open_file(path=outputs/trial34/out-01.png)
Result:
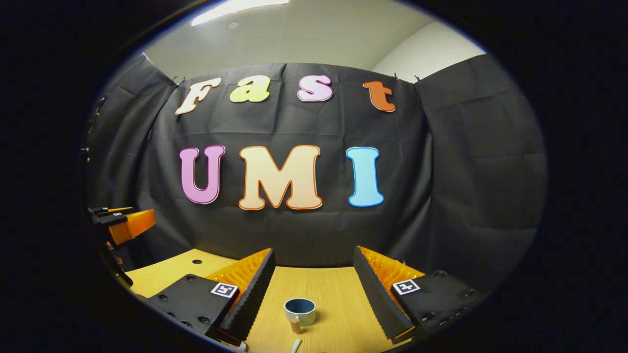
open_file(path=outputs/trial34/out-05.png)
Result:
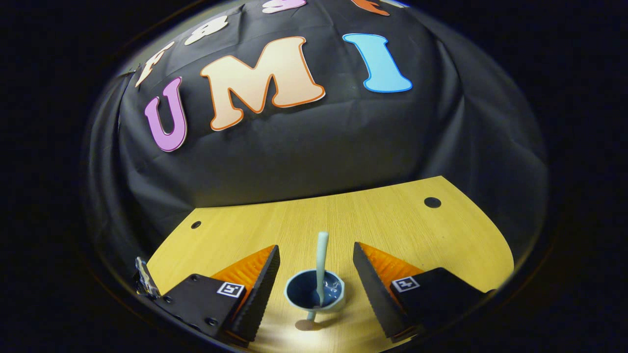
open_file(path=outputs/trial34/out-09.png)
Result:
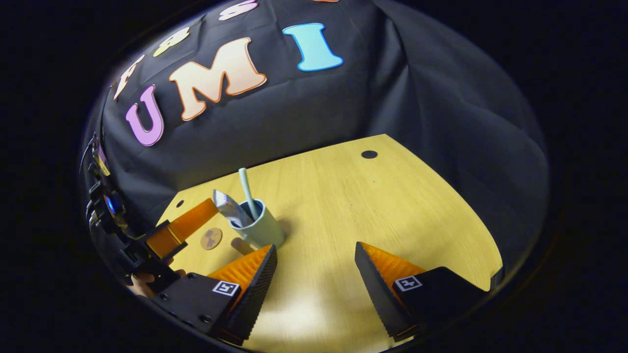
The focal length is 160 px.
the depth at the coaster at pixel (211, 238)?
331 mm.

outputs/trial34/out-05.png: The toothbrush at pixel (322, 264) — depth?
176 mm.

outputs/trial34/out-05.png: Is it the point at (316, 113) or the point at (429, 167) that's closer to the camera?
The point at (316, 113).

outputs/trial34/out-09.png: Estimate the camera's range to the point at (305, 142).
610 mm.

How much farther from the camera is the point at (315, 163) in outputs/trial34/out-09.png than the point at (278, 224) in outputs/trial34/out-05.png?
89 mm.

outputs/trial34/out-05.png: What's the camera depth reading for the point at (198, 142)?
423 mm.

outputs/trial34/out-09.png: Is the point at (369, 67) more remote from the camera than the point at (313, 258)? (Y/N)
Y.

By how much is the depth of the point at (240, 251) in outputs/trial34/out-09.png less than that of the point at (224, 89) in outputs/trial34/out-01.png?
450 mm.

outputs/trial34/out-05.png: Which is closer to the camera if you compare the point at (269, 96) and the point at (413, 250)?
The point at (413, 250).

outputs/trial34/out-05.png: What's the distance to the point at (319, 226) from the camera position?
398 mm.

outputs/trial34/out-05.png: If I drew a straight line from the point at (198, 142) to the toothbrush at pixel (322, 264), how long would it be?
553 mm.

